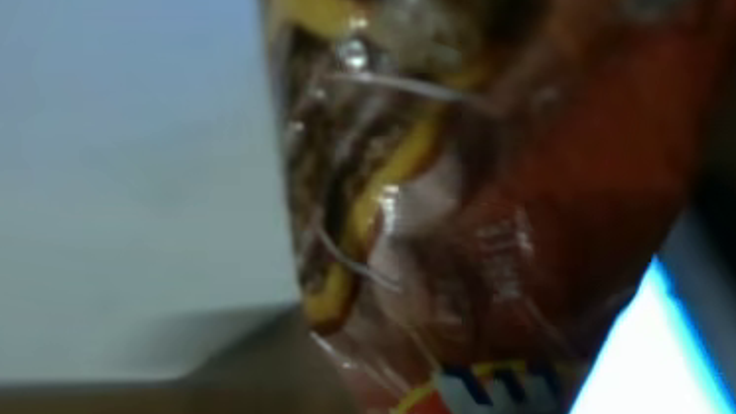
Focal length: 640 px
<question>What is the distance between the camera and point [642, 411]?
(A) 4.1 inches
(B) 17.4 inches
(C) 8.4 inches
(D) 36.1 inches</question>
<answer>C</answer>
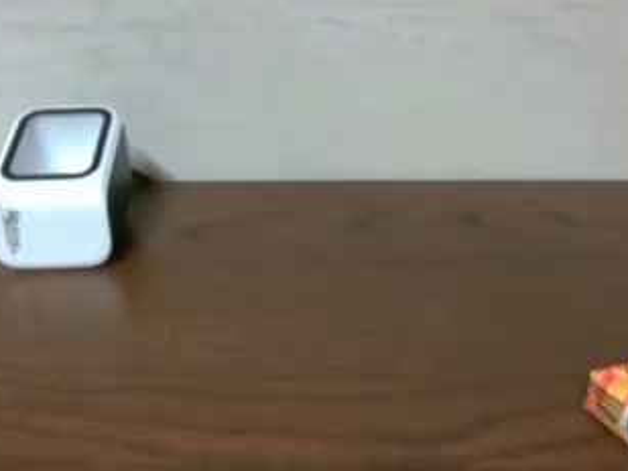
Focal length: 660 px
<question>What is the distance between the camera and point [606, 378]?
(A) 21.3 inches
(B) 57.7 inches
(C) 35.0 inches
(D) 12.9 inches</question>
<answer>D</answer>
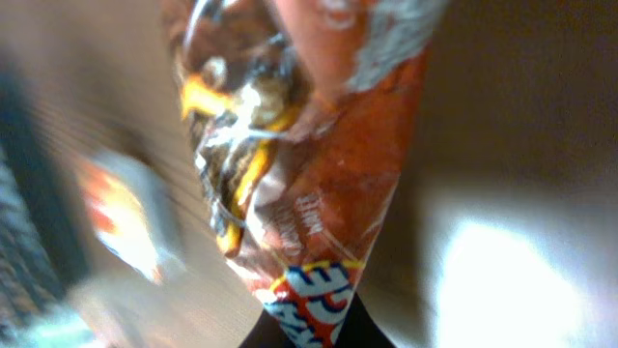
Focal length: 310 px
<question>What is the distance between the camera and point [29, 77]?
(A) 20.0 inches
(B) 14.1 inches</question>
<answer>B</answer>
